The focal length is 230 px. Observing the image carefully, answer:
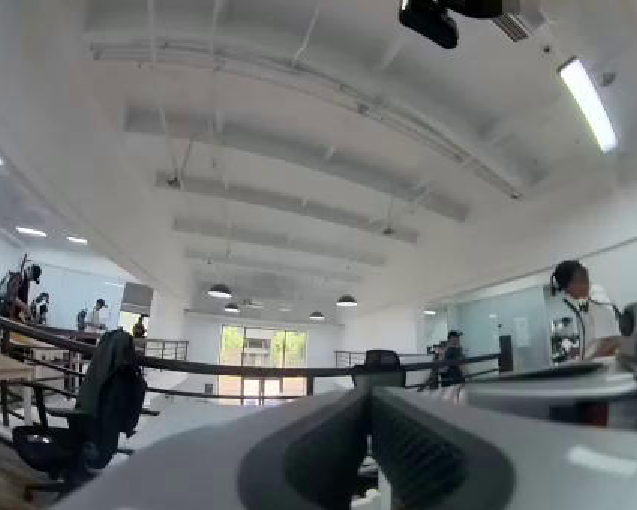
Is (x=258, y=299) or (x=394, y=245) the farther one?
(x=258, y=299)

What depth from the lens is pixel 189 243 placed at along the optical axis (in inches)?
221.14

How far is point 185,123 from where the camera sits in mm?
2613

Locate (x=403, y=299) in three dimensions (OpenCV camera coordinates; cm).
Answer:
(199.9, 104.0, 497.7)

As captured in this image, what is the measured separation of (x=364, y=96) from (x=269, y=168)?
80.57 inches

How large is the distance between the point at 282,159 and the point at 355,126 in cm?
103.1

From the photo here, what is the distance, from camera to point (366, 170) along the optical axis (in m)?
3.250

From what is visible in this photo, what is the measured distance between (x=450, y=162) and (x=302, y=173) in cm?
225.6

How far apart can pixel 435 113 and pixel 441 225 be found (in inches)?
112.82

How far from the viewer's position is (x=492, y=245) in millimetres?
3127

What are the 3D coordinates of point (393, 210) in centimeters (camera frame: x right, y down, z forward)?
(141.0, -86.9, 413.3)

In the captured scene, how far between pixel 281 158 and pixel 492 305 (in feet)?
16.877

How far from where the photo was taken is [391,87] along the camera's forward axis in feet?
6.051

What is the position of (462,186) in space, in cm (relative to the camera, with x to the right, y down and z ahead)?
(230.2, -117.7, 317.4)

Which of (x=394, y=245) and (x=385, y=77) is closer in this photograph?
(x=385, y=77)

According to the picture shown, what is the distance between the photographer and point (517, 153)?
2.164m

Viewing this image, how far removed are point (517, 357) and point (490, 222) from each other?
9.686ft

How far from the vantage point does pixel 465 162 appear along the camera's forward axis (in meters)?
2.331

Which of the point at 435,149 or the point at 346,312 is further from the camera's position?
the point at 346,312

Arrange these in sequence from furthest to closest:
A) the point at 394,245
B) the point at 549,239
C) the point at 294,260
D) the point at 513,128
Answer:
the point at 294,260 > the point at 394,245 > the point at 549,239 > the point at 513,128

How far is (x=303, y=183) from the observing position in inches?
151.39

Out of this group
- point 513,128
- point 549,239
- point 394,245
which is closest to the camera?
point 513,128

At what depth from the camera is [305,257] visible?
612.1cm
